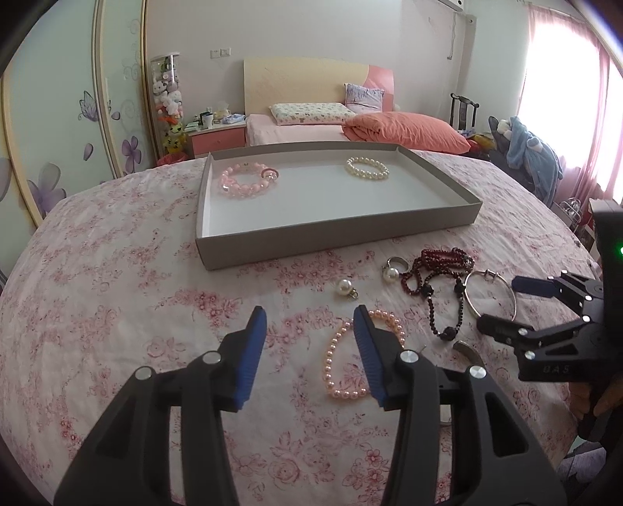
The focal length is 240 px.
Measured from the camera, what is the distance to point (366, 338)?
0.096m

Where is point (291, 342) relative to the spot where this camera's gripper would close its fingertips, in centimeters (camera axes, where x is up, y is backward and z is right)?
(-2.4, -1.9, -1.2)

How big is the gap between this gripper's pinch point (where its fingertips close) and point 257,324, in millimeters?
36

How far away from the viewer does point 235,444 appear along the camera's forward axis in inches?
3.83

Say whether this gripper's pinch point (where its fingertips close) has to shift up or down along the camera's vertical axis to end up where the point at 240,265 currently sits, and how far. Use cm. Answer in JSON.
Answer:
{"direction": "up", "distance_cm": 2.5}

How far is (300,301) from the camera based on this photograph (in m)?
0.174

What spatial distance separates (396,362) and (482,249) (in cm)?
24.0

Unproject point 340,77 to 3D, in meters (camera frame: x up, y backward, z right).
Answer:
(1.652, -1.784, 0.285)

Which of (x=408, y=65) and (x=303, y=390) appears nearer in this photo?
(x=303, y=390)

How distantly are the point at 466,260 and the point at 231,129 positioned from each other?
1.885m

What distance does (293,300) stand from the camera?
0.573 feet

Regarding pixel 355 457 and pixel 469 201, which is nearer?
pixel 355 457

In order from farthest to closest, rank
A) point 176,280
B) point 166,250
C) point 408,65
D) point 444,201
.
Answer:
point 408,65
point 444,201
point 166,250
point 176,280

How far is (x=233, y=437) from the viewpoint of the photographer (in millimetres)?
100

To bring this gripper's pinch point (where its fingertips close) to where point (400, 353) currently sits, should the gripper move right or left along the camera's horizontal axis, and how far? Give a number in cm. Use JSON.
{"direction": "right", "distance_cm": 3.3}

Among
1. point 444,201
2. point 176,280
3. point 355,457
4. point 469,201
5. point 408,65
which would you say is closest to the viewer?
point 355,457

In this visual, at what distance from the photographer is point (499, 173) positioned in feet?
1.603

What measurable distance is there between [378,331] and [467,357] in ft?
0.361

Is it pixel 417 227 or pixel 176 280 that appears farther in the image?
pixel 417 227

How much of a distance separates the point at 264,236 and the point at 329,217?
9.3cm

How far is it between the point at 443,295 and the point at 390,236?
7.9cm

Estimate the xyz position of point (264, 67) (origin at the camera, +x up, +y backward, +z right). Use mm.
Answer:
(1598, -1558, -389)

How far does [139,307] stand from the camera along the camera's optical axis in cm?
15.5

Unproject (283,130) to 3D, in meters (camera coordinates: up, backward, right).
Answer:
(0.850, -1.486, -0.184)

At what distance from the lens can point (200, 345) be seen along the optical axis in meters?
0.141

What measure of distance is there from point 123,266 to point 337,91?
7.623ft

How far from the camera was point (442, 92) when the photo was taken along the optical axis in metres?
2.151
